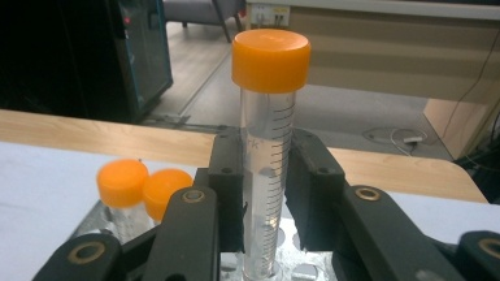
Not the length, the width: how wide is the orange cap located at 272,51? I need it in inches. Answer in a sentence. To fit around the orange cap located at 272,51, the fingers should spread 0.7in.
